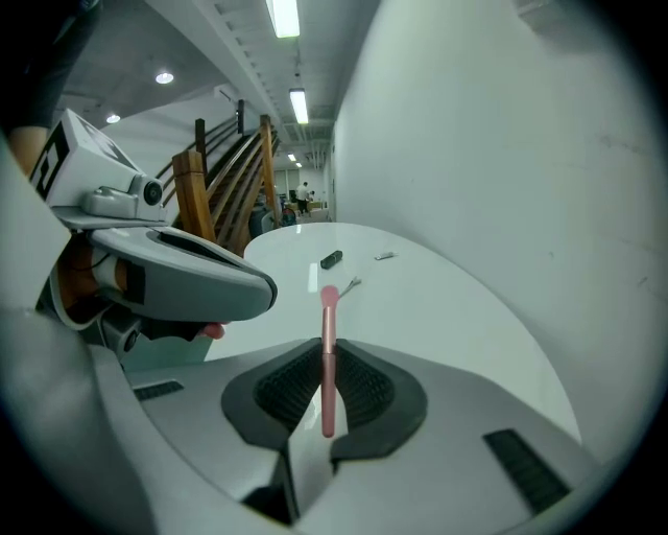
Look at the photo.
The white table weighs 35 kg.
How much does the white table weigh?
35 kg
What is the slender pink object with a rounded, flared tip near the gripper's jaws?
It looks like a pink makeup brush.
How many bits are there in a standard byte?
Eight bits
Could you work out the distance between the thin pink brush at pixel (329, 315) and the point at (460, 148)? In cm, please. Answer in JSON.
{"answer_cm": 49.3}
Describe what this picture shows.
A gripper holds a slim pink item above a white table with a few small objects on it, beside a white wall, with a wooden-railed staircase and a corridor in the background.
